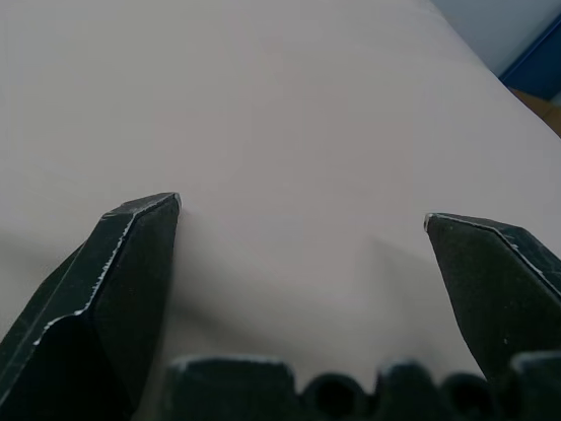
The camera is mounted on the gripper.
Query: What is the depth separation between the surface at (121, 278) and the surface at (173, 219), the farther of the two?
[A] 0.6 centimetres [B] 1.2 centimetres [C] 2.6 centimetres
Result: [C]
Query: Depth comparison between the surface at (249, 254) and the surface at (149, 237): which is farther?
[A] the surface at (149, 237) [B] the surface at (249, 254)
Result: [B]
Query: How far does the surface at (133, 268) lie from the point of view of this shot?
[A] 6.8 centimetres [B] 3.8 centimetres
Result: [A]
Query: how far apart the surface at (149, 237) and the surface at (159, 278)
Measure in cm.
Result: 0.9 centimetres
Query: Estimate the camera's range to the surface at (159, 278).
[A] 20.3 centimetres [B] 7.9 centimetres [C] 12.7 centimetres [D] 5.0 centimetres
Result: [B]
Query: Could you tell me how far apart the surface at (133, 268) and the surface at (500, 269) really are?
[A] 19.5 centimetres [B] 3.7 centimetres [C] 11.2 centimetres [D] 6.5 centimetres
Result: [D]
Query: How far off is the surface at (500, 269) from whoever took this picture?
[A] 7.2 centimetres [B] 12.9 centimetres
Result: [A]
